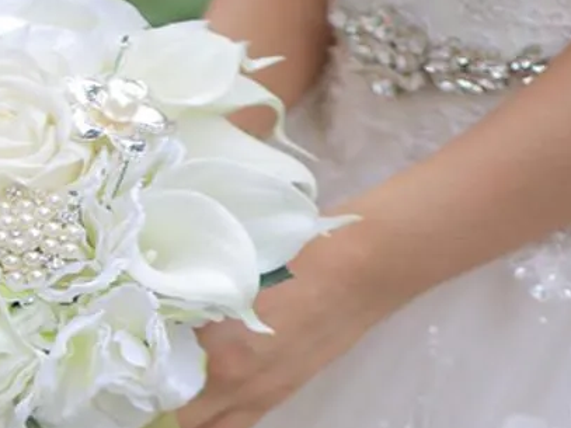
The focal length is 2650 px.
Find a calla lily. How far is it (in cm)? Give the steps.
Pixel: (257, 206)
Edge pixels: (174, 166), (314, 236)
Size in the image = √((314 - 174)² + (236 - 166)²) = 157 px
Physical size ≈ 7.4 cm
Distance from the camera = focal length · physical size / size in the image = 2650 · 7.4 / 157 = 124.9 cm
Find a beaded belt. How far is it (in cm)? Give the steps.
Pixel: (424, 56)
Edge pixels: (328, 20), (531, 79)
Size in the image = √((531 - 328)² + (79 - 20)²) = 211 px
Physical size ≈ 11.4 cm
Distance from the camera = focal length · physical size / size in the image = 2650 · 11.4 / 211 = 143.2 cm
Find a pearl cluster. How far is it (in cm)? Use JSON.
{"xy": [24, 237], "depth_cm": 120.3}
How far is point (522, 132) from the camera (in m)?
1.32
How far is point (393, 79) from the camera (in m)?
1.46
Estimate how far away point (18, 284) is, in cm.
120.5
